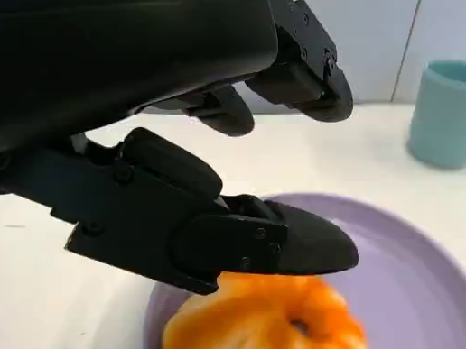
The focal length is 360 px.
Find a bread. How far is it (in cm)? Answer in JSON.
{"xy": [270, 333], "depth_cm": 17.4}
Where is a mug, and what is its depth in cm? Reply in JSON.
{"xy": [459, 112], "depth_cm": 31.8}
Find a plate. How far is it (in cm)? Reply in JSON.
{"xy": [432, 298], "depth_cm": 22.8}
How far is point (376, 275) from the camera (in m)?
0.247
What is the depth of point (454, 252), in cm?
27.2
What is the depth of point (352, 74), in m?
0.452
